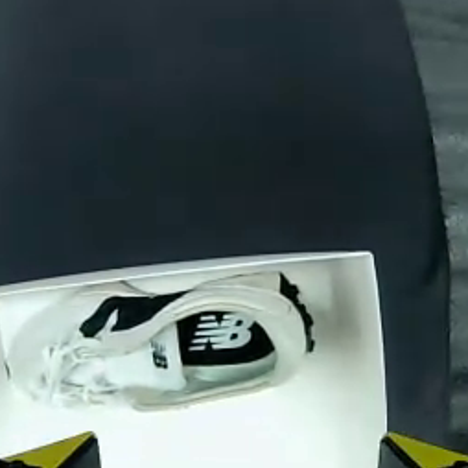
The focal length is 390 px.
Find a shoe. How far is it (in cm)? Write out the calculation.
Pixel: (120, 343)
Edge pixels: (156, 295), (164, 407)
Size in the image = √((164 - 156)² + (407 - 295)²) = 112 px
Actual size ≈ 8.8 cm
Distance = focal length · actual size / size in the image = 390 · 8.8 / 112 = 30.6 cm
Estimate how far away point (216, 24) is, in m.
0.333
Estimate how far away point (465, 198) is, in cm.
33.0
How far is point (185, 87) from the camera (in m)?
0.343
